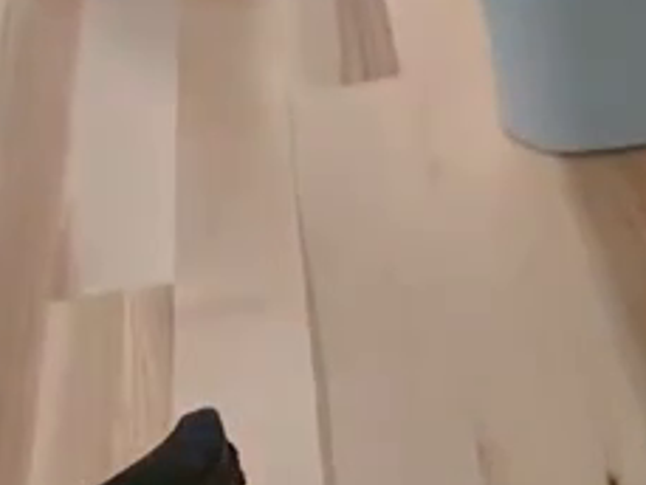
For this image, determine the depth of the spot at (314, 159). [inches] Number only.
13.1
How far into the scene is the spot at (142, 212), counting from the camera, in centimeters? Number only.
33.0
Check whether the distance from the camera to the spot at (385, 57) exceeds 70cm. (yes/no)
No
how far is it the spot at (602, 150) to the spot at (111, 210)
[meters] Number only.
0.173
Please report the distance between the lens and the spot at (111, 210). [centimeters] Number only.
33.4
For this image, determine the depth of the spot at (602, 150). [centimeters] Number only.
30.9
